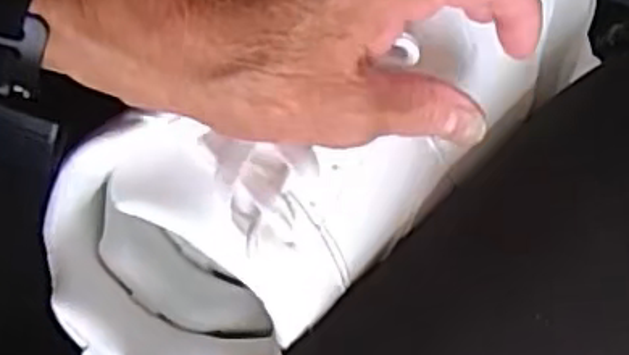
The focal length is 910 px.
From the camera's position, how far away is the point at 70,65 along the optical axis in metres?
0.29

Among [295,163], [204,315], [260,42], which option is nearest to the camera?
[260,42]

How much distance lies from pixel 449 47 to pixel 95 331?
161 millimetres

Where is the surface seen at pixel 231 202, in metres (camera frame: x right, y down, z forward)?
(-0.027, 0.008, 0.312)

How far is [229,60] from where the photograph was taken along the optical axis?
278 millimetres

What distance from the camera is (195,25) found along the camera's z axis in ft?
0.92

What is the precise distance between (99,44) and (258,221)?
75 mm

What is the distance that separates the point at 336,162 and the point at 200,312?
79 mm

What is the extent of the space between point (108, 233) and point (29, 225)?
0.03 m

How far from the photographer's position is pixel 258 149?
1.027ft

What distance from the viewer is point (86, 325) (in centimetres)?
33.0

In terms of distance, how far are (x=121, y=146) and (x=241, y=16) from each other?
0.07m

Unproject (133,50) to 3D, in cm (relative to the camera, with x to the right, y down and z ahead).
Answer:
(-5.4, -3.8, 28.2)

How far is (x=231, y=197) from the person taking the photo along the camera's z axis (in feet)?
1.02

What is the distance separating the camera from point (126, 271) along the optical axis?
35.8cm

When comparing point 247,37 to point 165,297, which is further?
point 165,297

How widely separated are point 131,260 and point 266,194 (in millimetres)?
79

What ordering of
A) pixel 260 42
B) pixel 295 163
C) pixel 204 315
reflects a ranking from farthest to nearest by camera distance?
pixel 204 315, pixel 295 163, pixel 260 42

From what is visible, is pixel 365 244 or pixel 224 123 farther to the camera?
pixel 365 244

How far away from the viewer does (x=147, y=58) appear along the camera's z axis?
283mm

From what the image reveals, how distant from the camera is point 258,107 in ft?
0.93

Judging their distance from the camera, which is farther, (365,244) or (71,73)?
(365,244)

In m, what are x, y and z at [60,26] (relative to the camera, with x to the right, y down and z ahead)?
(-0.074, -0.044, 0.276)
